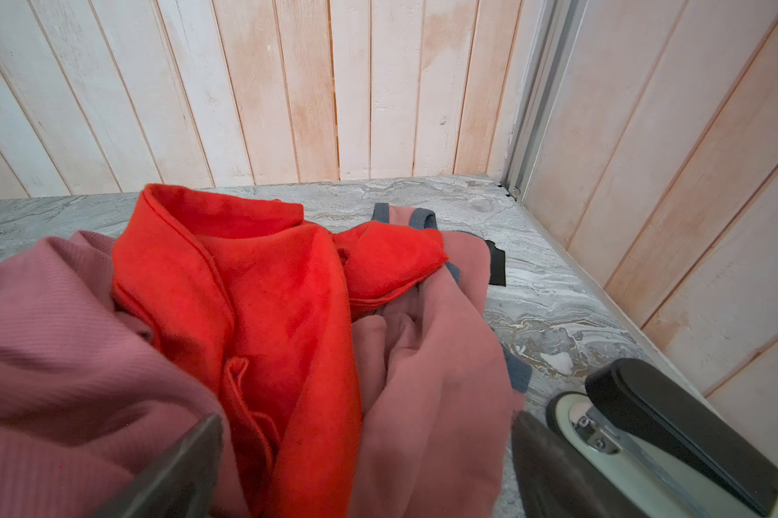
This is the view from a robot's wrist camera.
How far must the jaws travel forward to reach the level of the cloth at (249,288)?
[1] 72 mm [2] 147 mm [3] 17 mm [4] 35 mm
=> [1] 72 mm
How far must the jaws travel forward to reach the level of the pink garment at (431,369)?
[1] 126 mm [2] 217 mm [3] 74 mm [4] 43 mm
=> [4] 43 mm
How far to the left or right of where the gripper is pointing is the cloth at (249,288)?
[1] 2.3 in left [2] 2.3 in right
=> [1] 2.3 in left
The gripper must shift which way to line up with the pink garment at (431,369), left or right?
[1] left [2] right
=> [2] right
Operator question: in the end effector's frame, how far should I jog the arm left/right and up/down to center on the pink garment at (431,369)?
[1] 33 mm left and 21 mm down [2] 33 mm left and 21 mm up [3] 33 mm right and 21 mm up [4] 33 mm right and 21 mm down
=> [4] 33 mm right and 21 mm down
